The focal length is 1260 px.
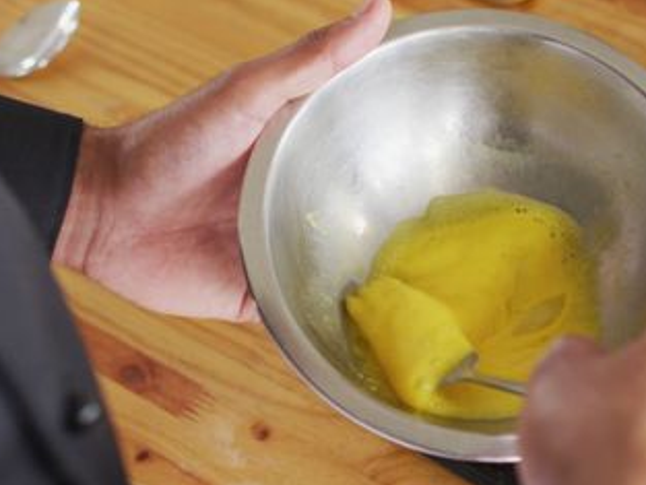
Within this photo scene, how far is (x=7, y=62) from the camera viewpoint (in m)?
0.98

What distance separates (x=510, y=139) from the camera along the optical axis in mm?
762

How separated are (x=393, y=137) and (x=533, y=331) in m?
0.15

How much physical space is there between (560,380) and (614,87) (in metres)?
0.26

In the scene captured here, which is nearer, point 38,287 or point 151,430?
point 38,287

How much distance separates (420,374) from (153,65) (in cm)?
45

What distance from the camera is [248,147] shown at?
0.77 metres

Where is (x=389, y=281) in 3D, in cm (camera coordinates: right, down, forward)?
(4, 2, 71)

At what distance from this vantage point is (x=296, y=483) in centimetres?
79

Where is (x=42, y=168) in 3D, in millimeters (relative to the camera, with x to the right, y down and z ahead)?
(-163, -43, 748)

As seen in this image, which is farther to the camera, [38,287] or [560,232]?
[560,232]

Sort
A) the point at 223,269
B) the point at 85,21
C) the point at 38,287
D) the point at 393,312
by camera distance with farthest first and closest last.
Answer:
the point at 85,21, the point at 223,269, the point at 393,312, the point at 38,287

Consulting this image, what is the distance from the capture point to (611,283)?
2.32 ft

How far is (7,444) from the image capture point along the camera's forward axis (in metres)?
0.46

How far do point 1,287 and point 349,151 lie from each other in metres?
0.34

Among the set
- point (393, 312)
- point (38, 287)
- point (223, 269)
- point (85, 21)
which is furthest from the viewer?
point (85, 21)

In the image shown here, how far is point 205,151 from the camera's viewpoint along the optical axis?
30.1 inches

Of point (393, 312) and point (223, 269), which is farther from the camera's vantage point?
point (223, 269)

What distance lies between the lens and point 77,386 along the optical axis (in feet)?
1.58

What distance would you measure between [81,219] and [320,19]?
12.4 inches

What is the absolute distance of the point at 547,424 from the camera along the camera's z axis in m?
0.48

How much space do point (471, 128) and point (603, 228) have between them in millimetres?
102

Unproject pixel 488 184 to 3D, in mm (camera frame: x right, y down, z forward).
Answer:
(101, -35, 769)
